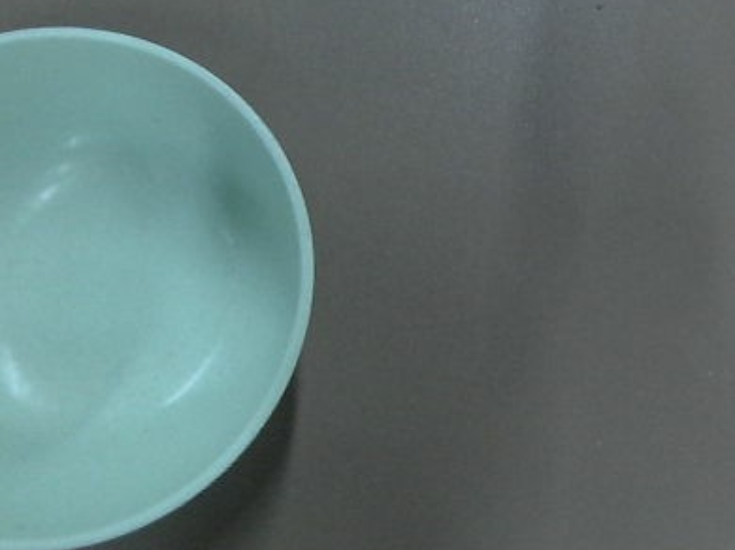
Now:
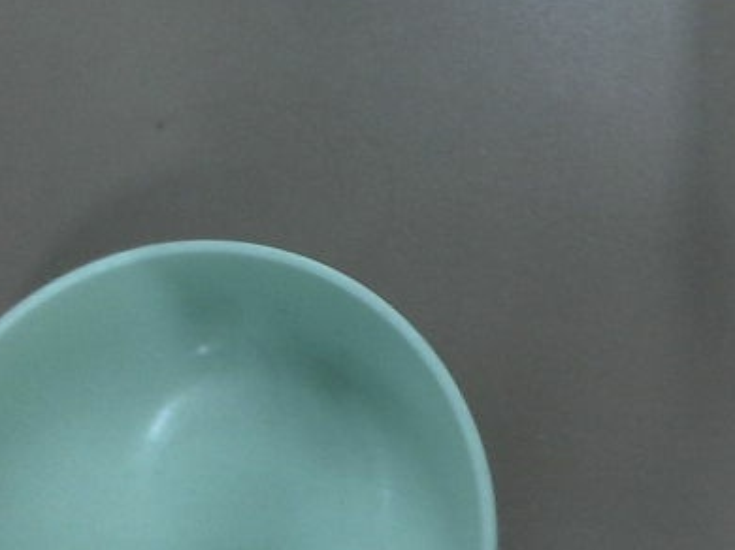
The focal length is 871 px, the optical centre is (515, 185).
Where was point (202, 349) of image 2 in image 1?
[83, 152]
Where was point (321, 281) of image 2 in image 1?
[177, 70]
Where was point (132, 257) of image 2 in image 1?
[10, 37]
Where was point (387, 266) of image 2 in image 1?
[260, 98]
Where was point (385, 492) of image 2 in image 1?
[241, 288]
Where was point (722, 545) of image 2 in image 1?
[546, 356]
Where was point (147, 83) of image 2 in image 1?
out of view
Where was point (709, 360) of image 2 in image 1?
[545, 196]
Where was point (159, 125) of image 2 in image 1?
out of view
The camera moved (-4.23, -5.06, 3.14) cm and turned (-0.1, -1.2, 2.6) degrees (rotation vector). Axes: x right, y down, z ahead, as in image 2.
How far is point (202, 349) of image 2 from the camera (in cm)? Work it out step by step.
Match in image 1: (83, 152)
Lens distortion: small
With the camera's turn undone = (83, 152) rotated by (0.1, 1.2, -2.6) degrees = (104, 170)
Shift in y = 170 − 349 = -179 px
Pixels from centre = 170 − 185 = -15 px
Depth = (focal length × move down − pixels from centre × move ahead) ÷ shift = (871 × (-5.06) − (-15) × 3.14) ÷ (-179) = (-4407.26 − (-47.1)) ÷ (-179) = -4360.16 ÷ (-179) = 24.4 cm
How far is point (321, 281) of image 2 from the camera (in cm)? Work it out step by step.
Match in image 1: (177, 70)
Lens distortion: small
With the camera's turn undone = (177, 70) rotated by (0.1, 1.2, -2.6) degrees = (193, 84)
Shift in y = 84 − 281 = -197 px
Pixels from centre = 84 − 185 = -101 px
Depth = (focal length × move down − pixels from centre × move ahead) ÷ shift = (871 × (-5.06) − (-101) × 3.14) ÷ (-197) = (-4407.26 − (-317.14)) ÷ (-197) = -4090.12 ÷ (-197) = 20.8 cm
